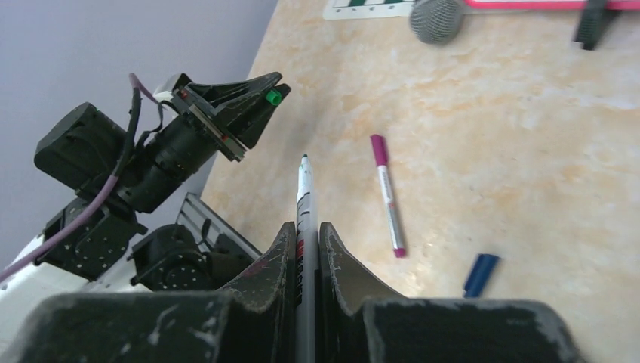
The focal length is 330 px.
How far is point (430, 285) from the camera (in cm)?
29.3
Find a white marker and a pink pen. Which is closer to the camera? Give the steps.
White marker: at (306, 188), depth: about 16.4 cm
Pink pen: at (388, 200), depth: about 33.8 cm
Compare the depths: 16.4 < 33.8
Answer: white marker
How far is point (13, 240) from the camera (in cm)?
55.5
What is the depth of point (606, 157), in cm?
22.9
